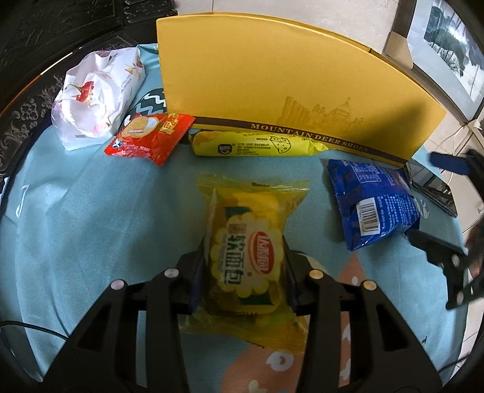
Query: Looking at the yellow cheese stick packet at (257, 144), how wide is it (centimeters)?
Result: 2.2
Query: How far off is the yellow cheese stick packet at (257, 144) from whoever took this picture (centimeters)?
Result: 15.5
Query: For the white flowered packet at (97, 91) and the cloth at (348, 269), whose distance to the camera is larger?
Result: white flowered packet
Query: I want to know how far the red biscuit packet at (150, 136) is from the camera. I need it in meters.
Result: 0.143
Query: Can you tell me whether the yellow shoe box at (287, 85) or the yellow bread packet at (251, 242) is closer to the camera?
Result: yellow bread packet
